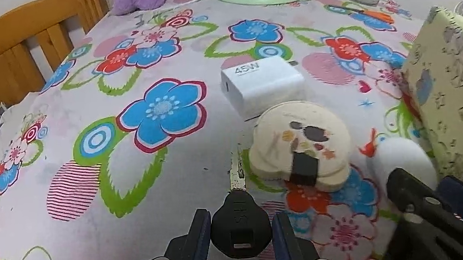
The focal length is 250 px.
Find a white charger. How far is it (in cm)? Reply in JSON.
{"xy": [255, 86], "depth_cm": 18.3}
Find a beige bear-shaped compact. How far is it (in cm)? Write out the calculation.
Location: (302, 144)
Edges: (253, 134), (350, 153)
Size in the image = sqrt((350 - 253)**2 + (153 - 134)**2) = 99 px
Actual size ~ 7.0 cm
Depth = focal length * actual size / size in the image = 250 * 7.0 / 99 = 17.7 cm
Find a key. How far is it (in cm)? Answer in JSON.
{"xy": [241, 229], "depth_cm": 11.6}
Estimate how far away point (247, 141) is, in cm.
18.3
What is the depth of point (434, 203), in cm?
7.5
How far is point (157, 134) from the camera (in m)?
0.193
